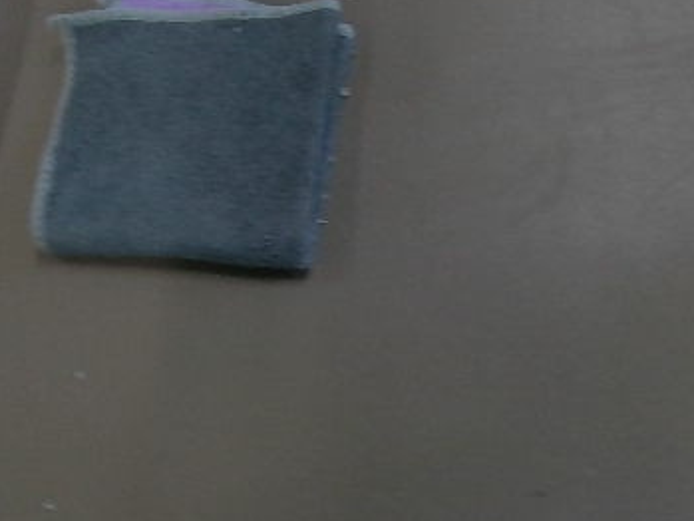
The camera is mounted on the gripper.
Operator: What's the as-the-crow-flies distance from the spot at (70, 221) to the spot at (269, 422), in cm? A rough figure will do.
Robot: 13 centimetres
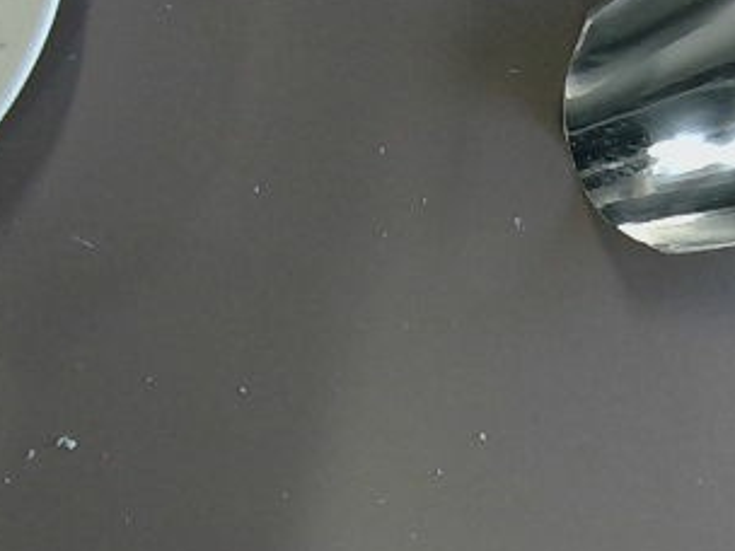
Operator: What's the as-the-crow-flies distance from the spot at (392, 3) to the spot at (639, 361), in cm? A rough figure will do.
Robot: 12 centimetres
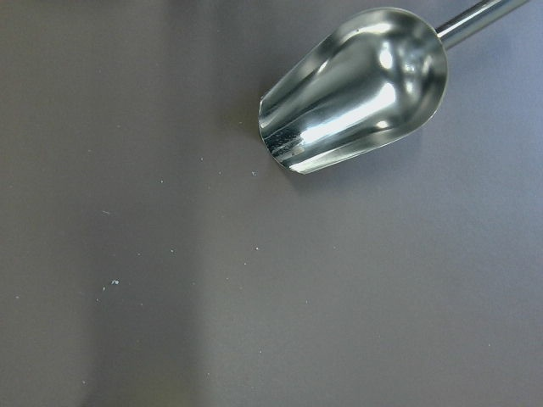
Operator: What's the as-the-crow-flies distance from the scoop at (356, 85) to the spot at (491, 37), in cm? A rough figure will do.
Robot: 14 centimetres
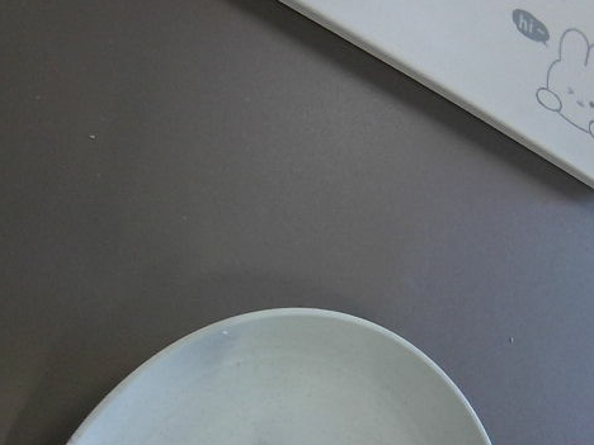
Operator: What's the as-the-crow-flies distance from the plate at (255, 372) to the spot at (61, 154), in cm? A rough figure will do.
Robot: 12 centimetres
